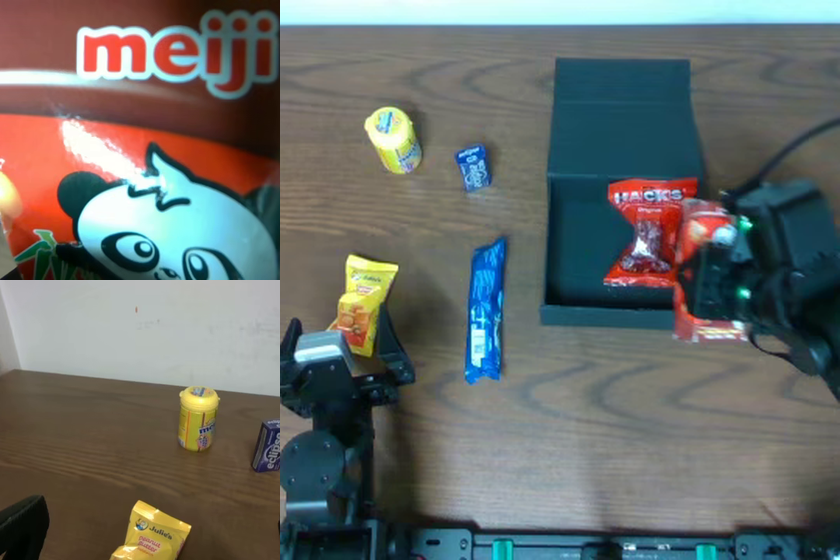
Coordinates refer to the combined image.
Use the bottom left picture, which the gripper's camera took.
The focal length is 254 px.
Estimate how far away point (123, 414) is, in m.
0.494
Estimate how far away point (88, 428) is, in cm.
44.9
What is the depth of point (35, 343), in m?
0.687
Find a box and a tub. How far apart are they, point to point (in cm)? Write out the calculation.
Box: at (273, 445), depth ≈ 33.5 cm
Tub: at (198, 419), depth ≈ 36.1 cm
Difference across the image ≈ 10.2 cm
Depth difference = 36.1 - 33.5 = 2.6 cm
Distance = √(difference across the image² + depth difference²) = √(10.2² + 2.6²) = 10.5 cm
